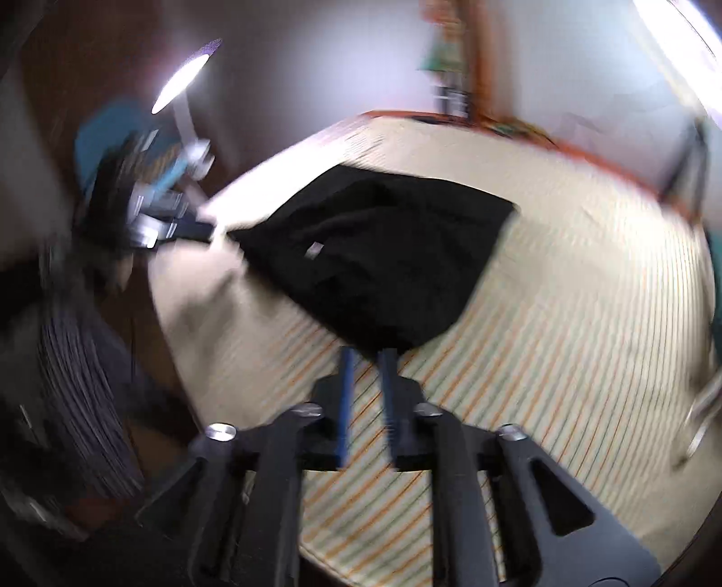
Operator: For this image, determine the depth of the spot at pixel <538, 179>.
Robot: 0.328 metres.
Operator: What's the depth of the spot at pixel <521, 174> in this frame?
Robot: Its depth is about 0.339 metres.
Operator: From this vantage point, how far off is the spot at pixel <508, 400>?
Robot: 0.206 metres.
Operator: Going by depth from the camera, is the spot at pixel <180, 257> the nearer one relative to the spot at pixel <391, 500>? (yes/no)
Robot: No.
Operator: Say the depth of the spot at pixel <350, 504>.
Robot: About 0.160 metres.
Operator: Not the pixel distance, the real one: how far is the spot at pixel <350, 504> from the spot at pixel <508, 400>?
Robot: 0.156 metres
